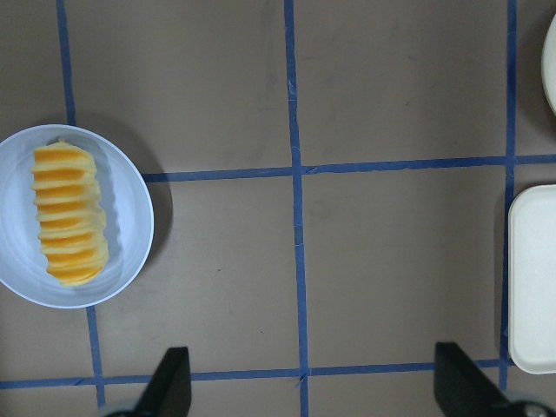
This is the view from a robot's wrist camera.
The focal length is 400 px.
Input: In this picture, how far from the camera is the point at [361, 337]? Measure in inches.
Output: Approximately 18.7in
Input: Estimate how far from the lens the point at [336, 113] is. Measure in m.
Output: Approximately 0.440m
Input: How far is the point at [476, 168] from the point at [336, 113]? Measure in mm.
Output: Approximately 168mm
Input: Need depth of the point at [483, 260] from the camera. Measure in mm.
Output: Approximately 462mm
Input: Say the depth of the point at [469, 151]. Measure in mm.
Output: Approximately 446mm
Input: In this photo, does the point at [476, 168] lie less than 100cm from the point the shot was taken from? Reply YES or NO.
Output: YES
